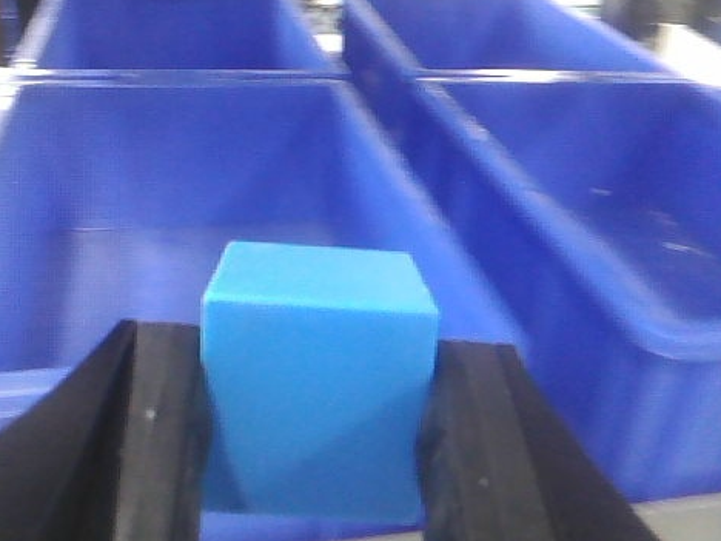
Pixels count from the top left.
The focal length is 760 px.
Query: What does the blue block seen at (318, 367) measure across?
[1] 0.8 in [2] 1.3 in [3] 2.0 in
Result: [2] 1.3 in
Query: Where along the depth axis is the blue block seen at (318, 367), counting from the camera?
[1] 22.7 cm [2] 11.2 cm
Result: [2] 11.2 cm
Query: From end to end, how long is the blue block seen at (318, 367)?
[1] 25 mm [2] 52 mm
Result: [2] 52 mm
